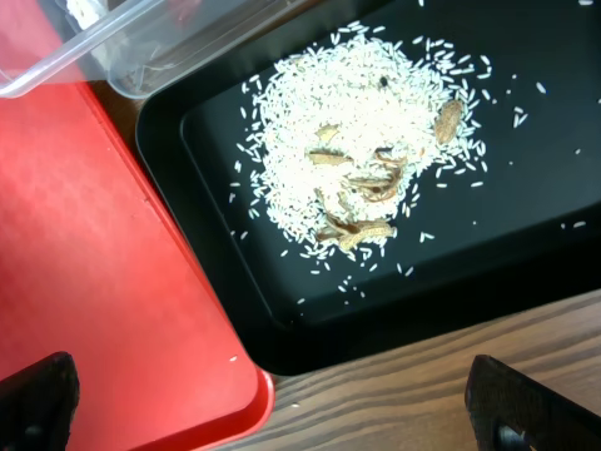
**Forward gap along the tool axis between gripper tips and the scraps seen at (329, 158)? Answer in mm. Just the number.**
162

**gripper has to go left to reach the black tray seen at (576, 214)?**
no

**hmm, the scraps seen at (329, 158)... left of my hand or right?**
right

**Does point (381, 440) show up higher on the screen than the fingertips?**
no

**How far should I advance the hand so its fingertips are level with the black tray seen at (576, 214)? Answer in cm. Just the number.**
14.1

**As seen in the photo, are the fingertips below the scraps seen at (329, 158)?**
yes

